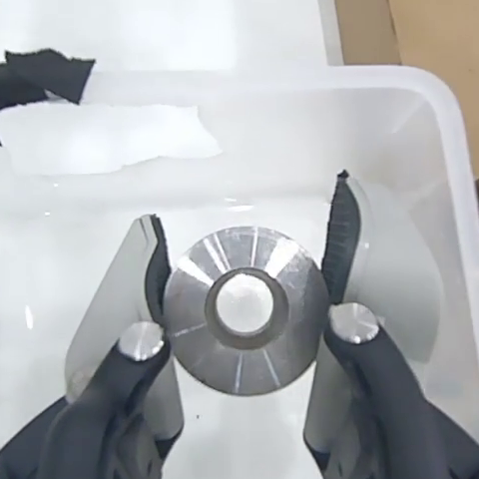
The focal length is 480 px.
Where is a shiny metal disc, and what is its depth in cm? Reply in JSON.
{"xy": [247, 301], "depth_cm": 11.1}
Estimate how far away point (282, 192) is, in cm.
23.5
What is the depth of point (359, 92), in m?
0.154
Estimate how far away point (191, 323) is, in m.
0.110
